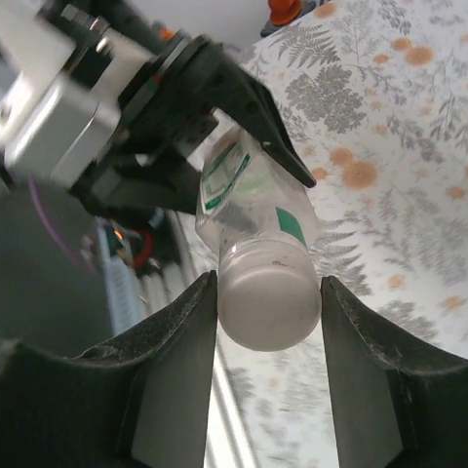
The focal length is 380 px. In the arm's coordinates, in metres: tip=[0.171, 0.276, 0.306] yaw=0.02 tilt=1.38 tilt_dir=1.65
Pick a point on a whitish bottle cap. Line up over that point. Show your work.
Whitish bottle cap: at (267, 307)
Where the gripper would land: (271, 281)
Gap right in the image ≈ 0.001 m
Gap up in the image ≈ -0.011 m
Image right, in the arm's axes = (cos(yaw), sin(yaw)) = (cos(0.02), sin(0.02)) = (1.000, 0.020)
Image up, in the arm's axes = (-sin(yaw), cos(yaw)) = (-0.020, 1.000)
Move = gap right * image right + gap up * image up = 0.001 * (1.000, 0.020) + (-0.011) * (-0.020, 1.000) = (0.001, -0.011) m
New position = tip + move = (0.171, 0.276) + (0.001, -0.011) = (0.172, 0.265) m
Length of the move = sqrt(0.001^2 + (-0.011)^2) = 0.011 m
Lined up before the move (within 0.02 m)? 0.011 < 0.02, so yes
